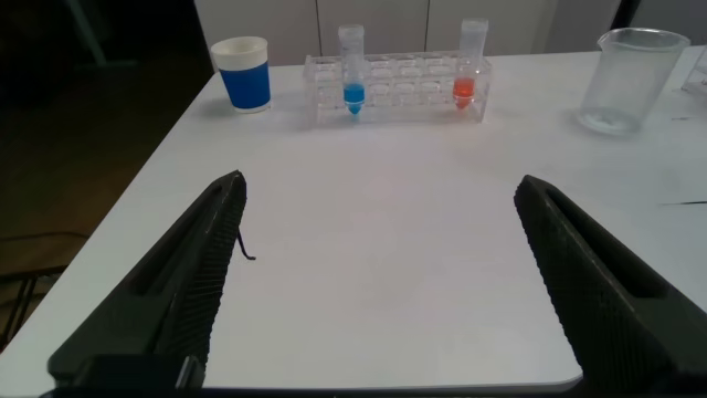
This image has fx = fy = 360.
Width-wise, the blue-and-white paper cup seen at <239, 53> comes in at 0.06m.
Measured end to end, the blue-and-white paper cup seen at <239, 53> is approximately 0.11m.
